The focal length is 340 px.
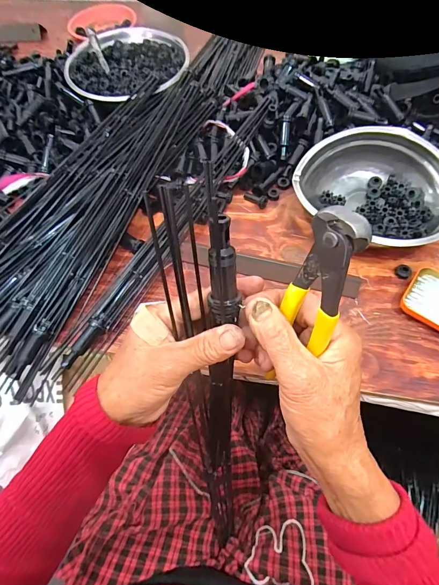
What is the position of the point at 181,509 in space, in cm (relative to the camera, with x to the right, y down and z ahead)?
(-5.0, 28.4, 44.7)

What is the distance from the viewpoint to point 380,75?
24.20 inches

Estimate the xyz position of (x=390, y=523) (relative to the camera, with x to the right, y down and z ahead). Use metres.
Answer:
(0.107, 0.145, 0.215)

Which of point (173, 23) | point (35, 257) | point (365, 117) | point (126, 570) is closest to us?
point (126, 570)

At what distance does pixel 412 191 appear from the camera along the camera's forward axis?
1.666ft

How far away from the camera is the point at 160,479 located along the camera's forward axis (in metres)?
0.463

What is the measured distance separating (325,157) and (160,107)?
11.27 inches

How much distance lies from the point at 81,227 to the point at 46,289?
0.339 feet

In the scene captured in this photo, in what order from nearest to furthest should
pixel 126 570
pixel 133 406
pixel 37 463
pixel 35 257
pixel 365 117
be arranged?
pixel 133 406
pixel 37 463
pixel 126 570
pixel 35 257
pixel 365 117

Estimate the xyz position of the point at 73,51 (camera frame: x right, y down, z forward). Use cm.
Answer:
(-29.2, -48.3, 68.5)

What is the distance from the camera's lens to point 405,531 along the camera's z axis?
215mm

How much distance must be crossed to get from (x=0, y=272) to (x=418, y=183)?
2.015 feet

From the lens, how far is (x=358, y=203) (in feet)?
1.685

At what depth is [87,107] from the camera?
24.14 inches

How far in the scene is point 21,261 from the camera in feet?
1.539

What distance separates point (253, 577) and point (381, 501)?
1.017ft

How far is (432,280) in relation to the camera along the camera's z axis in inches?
17.96

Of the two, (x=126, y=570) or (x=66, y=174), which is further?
(x=66, y=174)

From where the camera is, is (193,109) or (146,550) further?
(193,109)

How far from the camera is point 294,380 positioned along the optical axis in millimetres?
213

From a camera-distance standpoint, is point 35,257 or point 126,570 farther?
point 35,257

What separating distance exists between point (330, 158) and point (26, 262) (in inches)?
17.94

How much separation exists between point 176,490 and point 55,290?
310 millimetres
